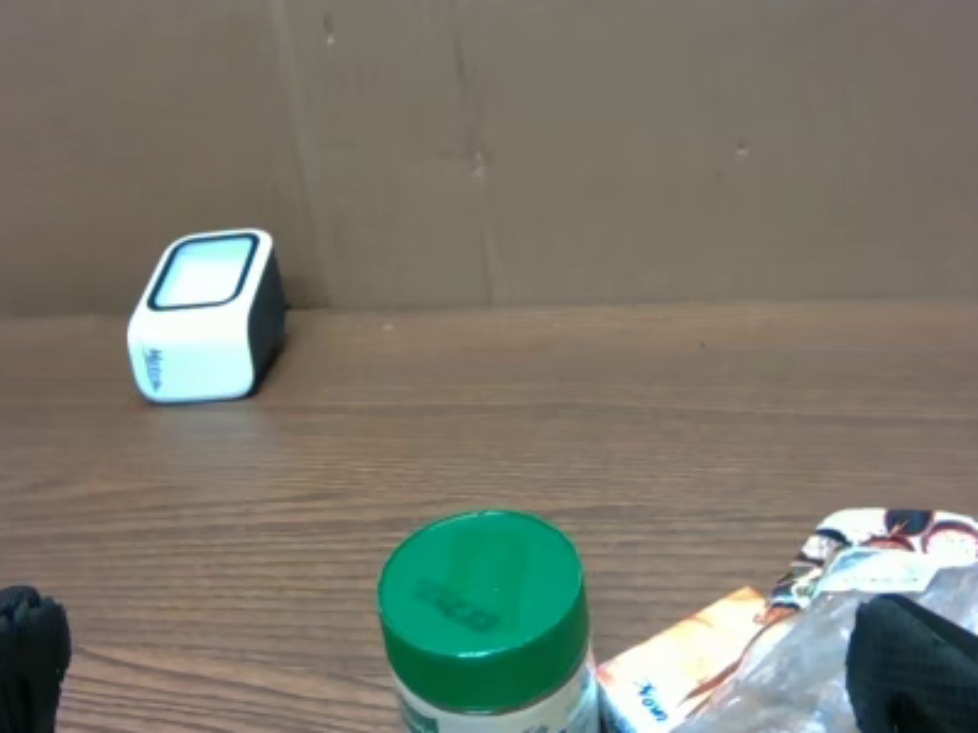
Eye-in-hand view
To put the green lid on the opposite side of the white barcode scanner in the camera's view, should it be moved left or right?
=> left
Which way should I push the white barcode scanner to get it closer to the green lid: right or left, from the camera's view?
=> right
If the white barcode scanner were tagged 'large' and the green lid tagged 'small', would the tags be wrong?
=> no
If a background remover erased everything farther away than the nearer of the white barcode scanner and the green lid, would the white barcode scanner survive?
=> no
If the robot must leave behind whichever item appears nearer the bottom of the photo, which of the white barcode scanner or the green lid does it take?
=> the white barcode scanner
